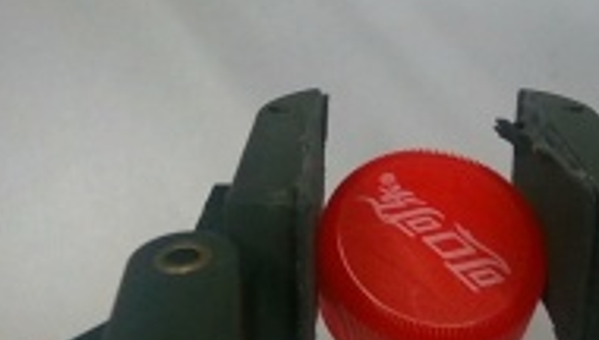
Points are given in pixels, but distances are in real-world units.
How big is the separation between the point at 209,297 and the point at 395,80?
0.114 meters

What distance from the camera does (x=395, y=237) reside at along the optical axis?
0.085m

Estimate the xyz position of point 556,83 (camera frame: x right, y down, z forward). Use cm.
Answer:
(6.4, -2.2, 16.4)

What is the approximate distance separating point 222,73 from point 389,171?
0.097 meters

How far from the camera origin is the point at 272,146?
0.088 metres

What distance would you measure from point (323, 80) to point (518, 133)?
82 millimetres

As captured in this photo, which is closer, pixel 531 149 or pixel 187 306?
pixel 187 306

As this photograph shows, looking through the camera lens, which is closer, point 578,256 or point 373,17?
point 578,256

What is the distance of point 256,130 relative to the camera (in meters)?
0.092

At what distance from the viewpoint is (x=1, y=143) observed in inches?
6.98

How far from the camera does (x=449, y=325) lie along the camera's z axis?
7.9 cm

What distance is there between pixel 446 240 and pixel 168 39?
122 mm

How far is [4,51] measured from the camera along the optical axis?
190mm

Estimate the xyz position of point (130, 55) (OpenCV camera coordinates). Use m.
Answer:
(-0.044, -0.031, 0.184)

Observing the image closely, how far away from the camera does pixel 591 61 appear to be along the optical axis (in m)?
0.165

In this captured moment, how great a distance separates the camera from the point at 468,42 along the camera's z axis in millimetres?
173

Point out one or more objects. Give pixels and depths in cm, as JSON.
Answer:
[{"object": "red cap", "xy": [433, 266], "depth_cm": 8.3}]

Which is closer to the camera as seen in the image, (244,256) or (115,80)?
(244,256)
